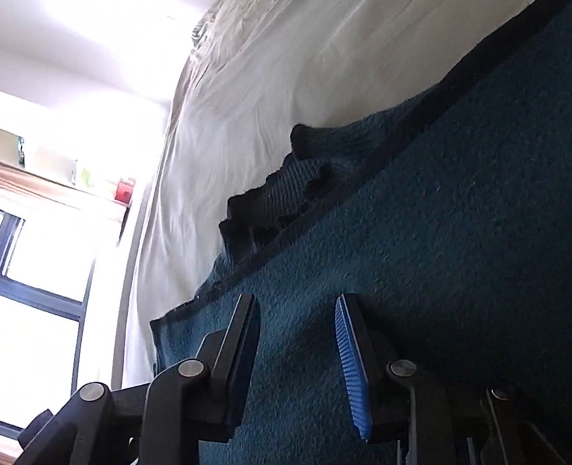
Would you say the spot at pixel [197, 428] or the spot at pixel [158, 67] is farther from the camera?
Answer:
the spot at pixel [158, 67]
Give an estimate of the distance between the spot at pixel [10, 232] and the spot at pixel [158, 67].
Answer:
about 1.69 meters
Compute the norm of the vector from the spot at pixel [94, 332] to the spot at pixel [56, 179].
Answer:
about 1.17 meters
The spot at pixel [460, 241] is less than 0.05 meters from camera, true? Yes or no?
Answer:
no
